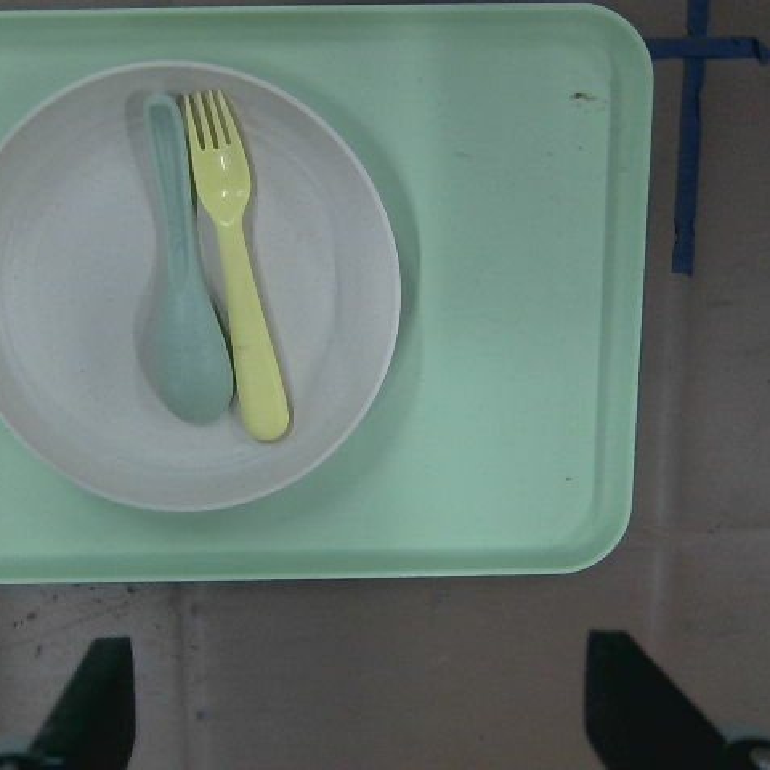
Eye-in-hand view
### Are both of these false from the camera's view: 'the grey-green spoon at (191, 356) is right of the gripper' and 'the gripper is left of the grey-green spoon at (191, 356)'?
yes

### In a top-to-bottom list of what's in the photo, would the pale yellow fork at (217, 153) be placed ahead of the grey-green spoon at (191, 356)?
yes

